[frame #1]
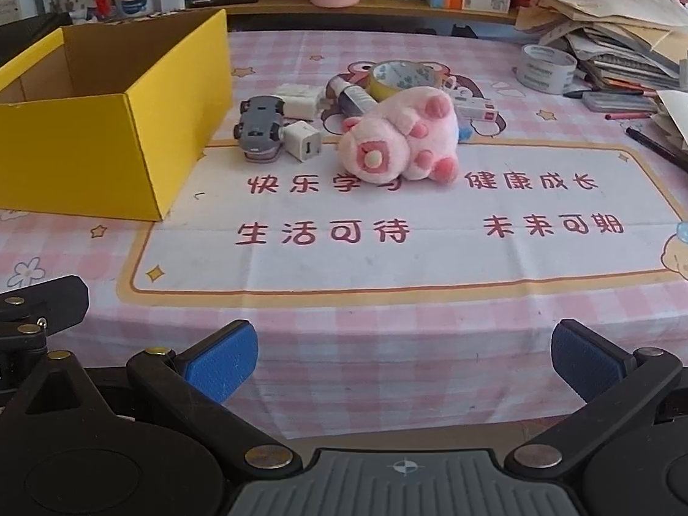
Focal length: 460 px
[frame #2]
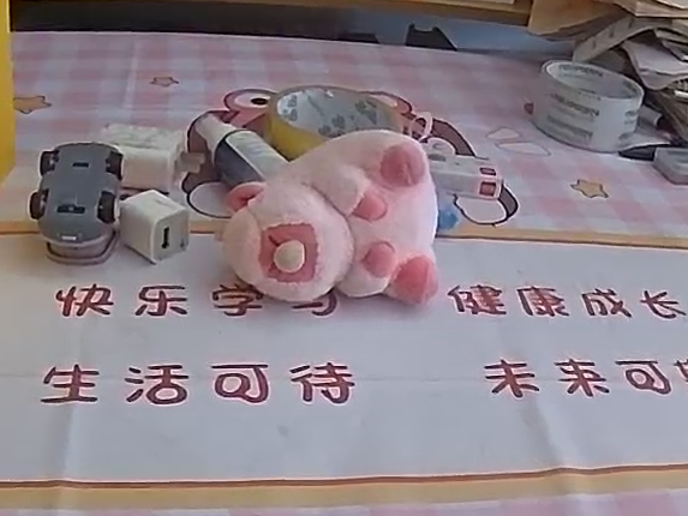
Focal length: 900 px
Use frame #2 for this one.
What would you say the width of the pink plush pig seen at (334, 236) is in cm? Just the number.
9.9

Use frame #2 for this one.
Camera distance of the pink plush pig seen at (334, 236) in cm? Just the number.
41.0

